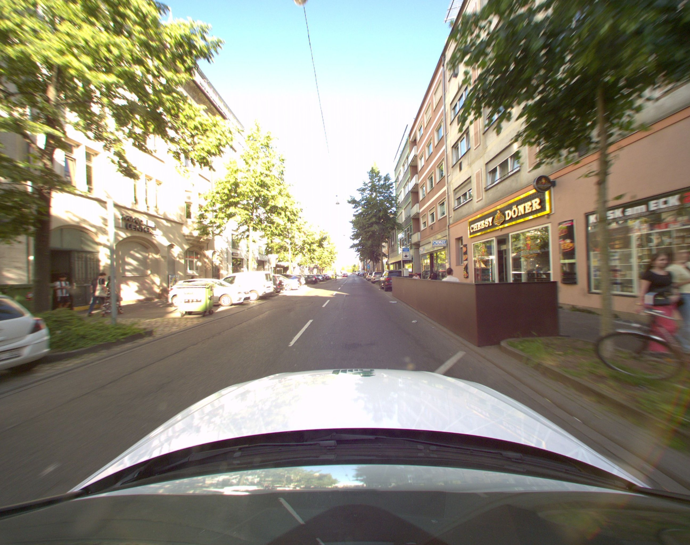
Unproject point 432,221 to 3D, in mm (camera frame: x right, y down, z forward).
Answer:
(8180, -4863, 25469)

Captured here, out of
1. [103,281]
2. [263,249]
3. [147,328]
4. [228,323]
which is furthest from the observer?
[263,249]

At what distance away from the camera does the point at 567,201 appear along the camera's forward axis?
807 centimetres

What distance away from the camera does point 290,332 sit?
6592mm

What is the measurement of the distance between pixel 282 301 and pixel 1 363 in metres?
10.9

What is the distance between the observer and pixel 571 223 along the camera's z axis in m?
7.91

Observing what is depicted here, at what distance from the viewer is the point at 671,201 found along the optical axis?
549cm

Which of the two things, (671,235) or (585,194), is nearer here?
(671,235)

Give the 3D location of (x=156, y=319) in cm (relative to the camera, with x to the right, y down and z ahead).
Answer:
(-726, 179, 969)

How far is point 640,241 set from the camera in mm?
6142

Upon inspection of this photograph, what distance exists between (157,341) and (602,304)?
888 centimetres

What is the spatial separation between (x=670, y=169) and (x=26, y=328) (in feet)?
41.3

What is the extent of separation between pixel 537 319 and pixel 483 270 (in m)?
9.74

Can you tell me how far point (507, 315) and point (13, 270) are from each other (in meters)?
16.1

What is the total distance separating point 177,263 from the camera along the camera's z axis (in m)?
18.4

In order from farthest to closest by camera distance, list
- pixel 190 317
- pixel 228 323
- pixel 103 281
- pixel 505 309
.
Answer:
pixel 103 281 → pixel 190 317 → pixel 228 323 → pixel 505 309

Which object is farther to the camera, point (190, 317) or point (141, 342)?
point (190, 317)

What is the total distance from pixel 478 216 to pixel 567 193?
5.47 metres

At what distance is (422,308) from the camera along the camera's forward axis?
30.4ft

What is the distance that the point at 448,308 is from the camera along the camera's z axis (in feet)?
21.9

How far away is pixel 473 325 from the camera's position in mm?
5307

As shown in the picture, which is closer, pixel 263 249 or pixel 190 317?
pixel 190 317

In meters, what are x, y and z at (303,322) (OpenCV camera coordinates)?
(-1.40, 1.53, 7.70)
